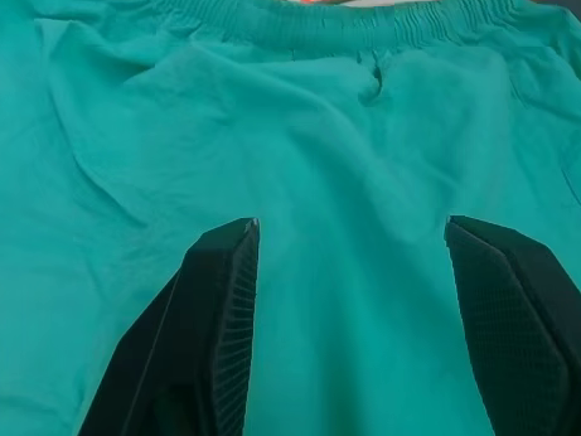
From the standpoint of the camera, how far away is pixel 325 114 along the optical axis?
206mm

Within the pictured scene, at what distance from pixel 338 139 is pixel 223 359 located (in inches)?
5.57

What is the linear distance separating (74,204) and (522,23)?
0.748 ft

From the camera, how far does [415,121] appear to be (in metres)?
0.213

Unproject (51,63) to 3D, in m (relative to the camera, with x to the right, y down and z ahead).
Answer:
(-0.111, -0.072, 0.231)

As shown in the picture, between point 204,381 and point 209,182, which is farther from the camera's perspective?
point 209,182

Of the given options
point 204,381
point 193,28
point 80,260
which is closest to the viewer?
point 204,381

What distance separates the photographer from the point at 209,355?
65 millimetres

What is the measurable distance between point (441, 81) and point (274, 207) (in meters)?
0.099

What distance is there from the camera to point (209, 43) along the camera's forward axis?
0.809ft

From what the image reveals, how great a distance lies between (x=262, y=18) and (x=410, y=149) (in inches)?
4.21

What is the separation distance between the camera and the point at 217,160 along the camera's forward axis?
0.209 meters

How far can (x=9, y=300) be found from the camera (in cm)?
18.1

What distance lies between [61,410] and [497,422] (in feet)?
0.441

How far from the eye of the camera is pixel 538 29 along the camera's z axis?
9.40 inches

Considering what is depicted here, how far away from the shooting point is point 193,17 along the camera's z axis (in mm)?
253

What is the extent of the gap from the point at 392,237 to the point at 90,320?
10.9 centimetres

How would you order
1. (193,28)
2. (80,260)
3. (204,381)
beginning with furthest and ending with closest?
(193,28), (80,260), (204,381)

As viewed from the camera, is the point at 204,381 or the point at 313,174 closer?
the point at 204,381

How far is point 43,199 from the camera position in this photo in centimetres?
20.3

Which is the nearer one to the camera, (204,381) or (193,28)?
(204,381)

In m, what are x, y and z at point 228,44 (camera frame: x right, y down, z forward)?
(-0.031, -0.088, 0.249)

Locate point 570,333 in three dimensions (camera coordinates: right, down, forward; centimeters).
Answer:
(3.6, 1.5, 6.2)
